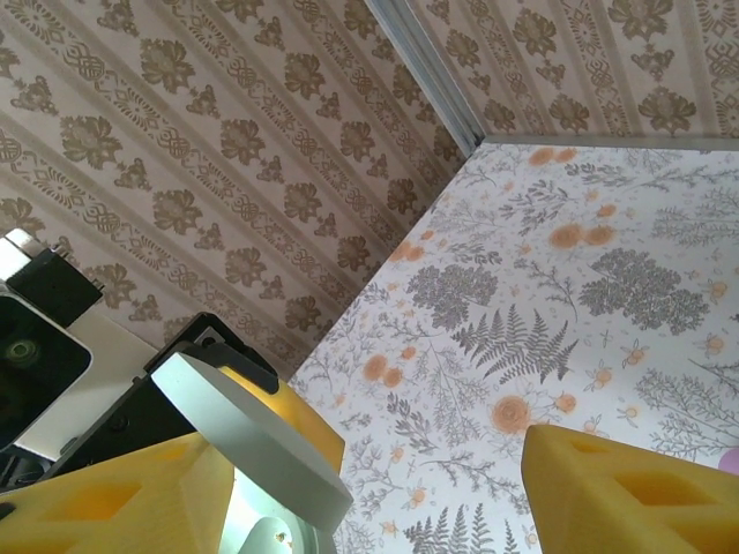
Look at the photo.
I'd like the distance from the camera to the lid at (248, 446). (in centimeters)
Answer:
It's 8.5 cm away.
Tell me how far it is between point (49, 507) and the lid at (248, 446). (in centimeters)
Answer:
Somewhere around 3.1 cm.
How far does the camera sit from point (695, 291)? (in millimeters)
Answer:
Somewhere near 428 mm.
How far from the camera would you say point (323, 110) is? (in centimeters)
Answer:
Somewhere near 72.7 cm.
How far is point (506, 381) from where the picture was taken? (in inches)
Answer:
Somewhere near 19.5 in.
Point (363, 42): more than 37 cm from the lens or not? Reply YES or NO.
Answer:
YES
